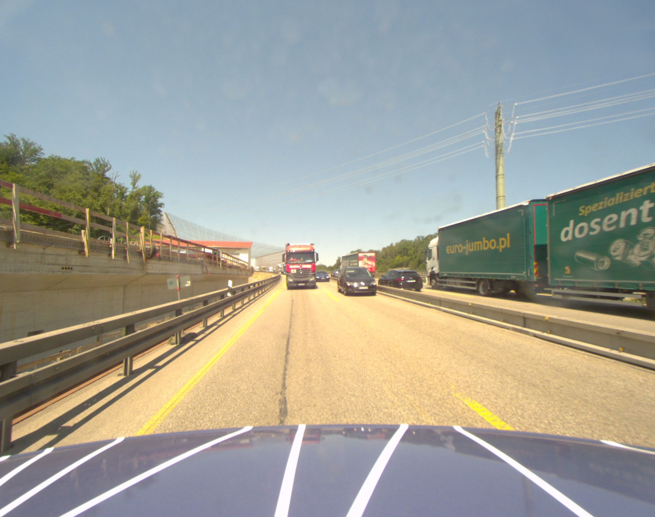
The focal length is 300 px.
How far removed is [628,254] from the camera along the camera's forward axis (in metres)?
8.96

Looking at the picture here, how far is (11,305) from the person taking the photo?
26.9 ft

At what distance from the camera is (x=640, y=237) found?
28.5 ft

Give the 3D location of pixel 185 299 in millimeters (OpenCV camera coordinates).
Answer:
(-11224, 3214, 22634)

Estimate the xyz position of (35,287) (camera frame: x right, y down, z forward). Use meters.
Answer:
(-8.99, 0.89, 8.48)

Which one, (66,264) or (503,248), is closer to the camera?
(66,264)

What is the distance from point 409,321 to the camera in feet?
31.5

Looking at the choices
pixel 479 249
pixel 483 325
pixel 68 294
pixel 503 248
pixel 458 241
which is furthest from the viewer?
pixel 458 241

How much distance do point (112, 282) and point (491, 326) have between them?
552 inches

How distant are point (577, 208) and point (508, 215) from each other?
3.22m

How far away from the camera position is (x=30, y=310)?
29.0 ft

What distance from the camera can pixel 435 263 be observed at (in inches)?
815

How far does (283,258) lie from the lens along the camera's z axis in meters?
24.8

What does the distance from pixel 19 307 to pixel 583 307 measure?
19247mm

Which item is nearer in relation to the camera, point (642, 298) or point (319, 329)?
point (319, 329)

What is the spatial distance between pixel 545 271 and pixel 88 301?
58.3ft

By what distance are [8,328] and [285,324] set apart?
8188 mm

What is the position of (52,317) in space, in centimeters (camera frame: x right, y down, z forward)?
(-966, 207, 969)

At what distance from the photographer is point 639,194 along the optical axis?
8.71 meters

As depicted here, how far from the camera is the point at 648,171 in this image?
8538 mm

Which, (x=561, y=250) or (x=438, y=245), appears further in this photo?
(x=438, y=245)

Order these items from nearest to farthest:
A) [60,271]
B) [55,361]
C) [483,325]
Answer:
[55,361], [483,325], [60,271]

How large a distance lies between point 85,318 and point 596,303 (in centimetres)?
1802
